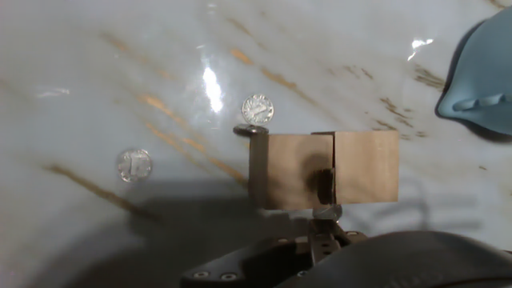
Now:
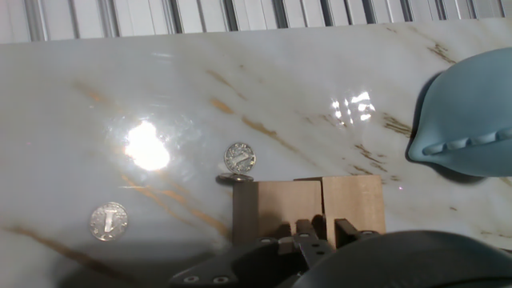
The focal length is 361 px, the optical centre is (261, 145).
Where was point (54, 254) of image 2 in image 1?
[87, 193]
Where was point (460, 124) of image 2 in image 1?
[496, 79]
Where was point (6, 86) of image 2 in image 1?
[38, 37]
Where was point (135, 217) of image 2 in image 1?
[158, 162]
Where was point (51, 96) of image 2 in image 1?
[79, 46]
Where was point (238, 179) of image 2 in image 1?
[253, 131]
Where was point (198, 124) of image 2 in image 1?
[218, 75]
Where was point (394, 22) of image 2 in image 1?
out of view
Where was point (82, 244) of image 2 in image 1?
[111, 184]
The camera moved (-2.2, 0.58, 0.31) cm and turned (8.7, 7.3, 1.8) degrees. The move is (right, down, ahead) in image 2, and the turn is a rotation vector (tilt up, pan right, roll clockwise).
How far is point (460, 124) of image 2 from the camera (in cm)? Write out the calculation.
In image 1: (496, 79)
Lens distortion: small
Without the rotation = (496, 79) rotated by (-8.7, -7.3, -1.8) degrees = (431, 131)
Parallax in x = 431 − 460 = -29 px
Pixels from centre = 431 − 261 = 170 px
Depth = (focal length × move right − pixels from centre × move ahead) / parallax = (361 × (-2.2) − 170 × 0.31) / (-29) = (-794.2 − 52.7) / (-29) = -846.9 / (-29) = 29.2 cm
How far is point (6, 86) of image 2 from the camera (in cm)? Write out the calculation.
In image 1: (38, 37)
Lens distortion: small
Without the rotation = (38, 37) rotated by (-8.7, -7.3, -1.8) degrees = (-25, 96)
Parallax in x = -25 − 6 = -31 px
Pixels from centre = -25 − 261 = -286 px
Depth = (focal length × move right − pixels from centre × move ahead) / parallax = (361 × (-2.2) − (-286) × 0.31) / (-31) = (-794.2 − (-88.66)) / (-31) = -705.54 / (-31) = 22.8 cm
